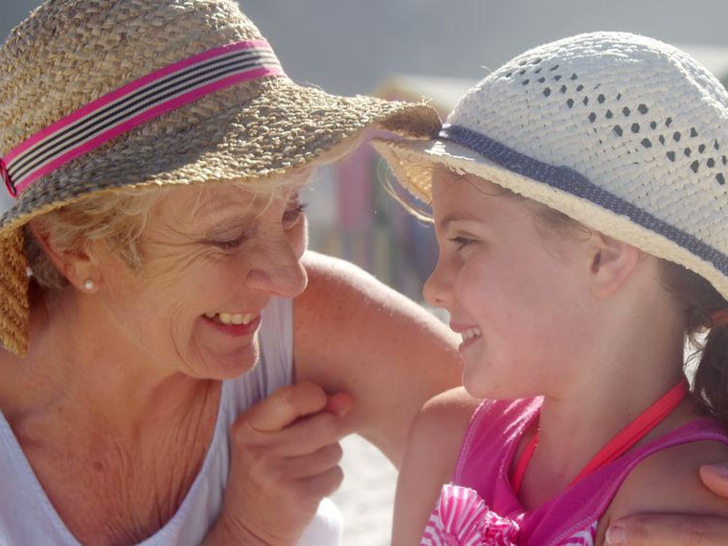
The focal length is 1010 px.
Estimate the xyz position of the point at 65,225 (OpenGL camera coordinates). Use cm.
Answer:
(-63, 10, -218)

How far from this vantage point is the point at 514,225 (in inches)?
73.2

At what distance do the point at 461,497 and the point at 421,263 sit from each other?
428 inches

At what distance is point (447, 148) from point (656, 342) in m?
0.54

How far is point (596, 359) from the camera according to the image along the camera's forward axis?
6.16ft

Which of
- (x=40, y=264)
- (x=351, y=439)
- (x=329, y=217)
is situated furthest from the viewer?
(x=329, y=217)

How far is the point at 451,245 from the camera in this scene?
1947 mm

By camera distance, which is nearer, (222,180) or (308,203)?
(222,180)

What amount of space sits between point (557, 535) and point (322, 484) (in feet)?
2.81

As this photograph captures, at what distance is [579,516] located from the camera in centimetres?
178

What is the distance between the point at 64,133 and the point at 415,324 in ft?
3.25

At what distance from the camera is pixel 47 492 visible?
241cm

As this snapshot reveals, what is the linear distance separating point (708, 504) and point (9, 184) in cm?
164

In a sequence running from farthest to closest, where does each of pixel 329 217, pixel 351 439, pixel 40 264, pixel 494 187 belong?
1. pixel 329 217
2. pixel 351 439
3. pixel 40 264
4. pixel 494 187

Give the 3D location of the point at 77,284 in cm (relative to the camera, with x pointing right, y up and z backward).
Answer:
(-64, -2, -229)

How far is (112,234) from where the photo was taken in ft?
7.11

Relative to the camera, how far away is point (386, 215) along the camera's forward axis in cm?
1296

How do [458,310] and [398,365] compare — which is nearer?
[458,310]

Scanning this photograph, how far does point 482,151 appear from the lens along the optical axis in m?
1.83

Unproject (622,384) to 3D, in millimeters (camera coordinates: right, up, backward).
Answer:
(490, -212, -1895)

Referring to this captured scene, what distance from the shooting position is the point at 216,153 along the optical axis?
2.00 m

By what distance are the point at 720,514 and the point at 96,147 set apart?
4.58 feet

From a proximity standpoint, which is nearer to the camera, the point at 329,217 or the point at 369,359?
the point at 369,359
